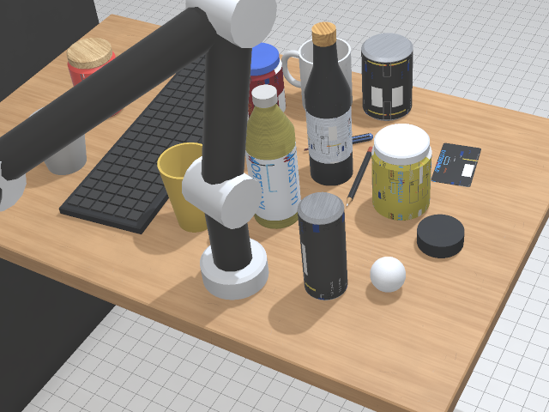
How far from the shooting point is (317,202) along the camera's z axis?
1015mm

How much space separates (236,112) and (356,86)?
49.6cm

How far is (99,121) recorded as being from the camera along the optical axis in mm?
957

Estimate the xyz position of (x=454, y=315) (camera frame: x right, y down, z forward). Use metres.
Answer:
(0.210, 0.128, 1.050)

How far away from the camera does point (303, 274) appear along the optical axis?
108.5 cm

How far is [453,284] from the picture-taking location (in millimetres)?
1086

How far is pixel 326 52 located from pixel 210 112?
0.23 metres

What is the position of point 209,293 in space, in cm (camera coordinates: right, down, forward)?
(-8.0, 10.7, 110.9)

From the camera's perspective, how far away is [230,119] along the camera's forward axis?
0.95 m

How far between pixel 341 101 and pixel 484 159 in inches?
9.45

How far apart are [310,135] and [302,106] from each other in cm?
19.1

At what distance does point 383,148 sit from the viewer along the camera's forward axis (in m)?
1.12

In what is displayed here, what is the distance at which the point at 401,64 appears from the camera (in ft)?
4.17

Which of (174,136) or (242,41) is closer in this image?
(242,41)

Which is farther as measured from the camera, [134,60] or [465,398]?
[465,398]

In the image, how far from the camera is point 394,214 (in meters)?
1.16

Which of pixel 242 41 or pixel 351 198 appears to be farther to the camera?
pixel 351 198
